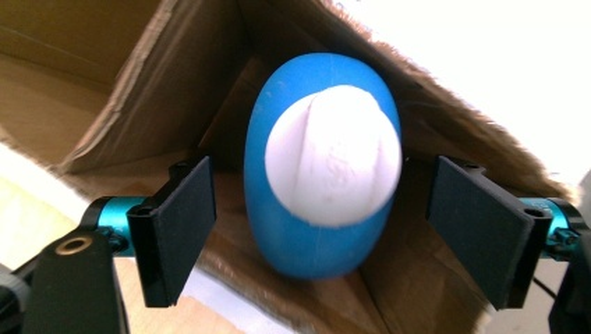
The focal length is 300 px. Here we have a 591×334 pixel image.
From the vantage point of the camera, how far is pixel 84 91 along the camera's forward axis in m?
0.19

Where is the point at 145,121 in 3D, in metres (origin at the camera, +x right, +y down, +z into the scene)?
(-0.066, -0.020, 0.133)

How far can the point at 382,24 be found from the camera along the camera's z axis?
0.26 m

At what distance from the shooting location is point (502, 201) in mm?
70

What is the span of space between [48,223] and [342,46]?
33.2 cm

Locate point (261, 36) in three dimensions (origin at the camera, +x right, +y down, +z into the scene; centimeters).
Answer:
(-2.1, -7.9, 18.3)

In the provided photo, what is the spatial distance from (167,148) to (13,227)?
237 mm

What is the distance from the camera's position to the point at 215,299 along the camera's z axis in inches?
10.65

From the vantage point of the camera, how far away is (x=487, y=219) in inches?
2.92

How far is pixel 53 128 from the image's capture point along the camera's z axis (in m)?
0.12

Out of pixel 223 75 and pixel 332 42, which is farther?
pixel 223 75

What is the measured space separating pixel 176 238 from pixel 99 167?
0.07 metres

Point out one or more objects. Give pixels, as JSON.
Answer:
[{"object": "blue bottle", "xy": [321, 173]}]

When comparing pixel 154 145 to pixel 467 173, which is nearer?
pixel 467 173

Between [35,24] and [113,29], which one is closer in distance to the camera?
[35,24]

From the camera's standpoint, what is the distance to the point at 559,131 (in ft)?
0.87

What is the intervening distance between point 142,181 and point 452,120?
128mm

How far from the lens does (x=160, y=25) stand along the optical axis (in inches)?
3.83
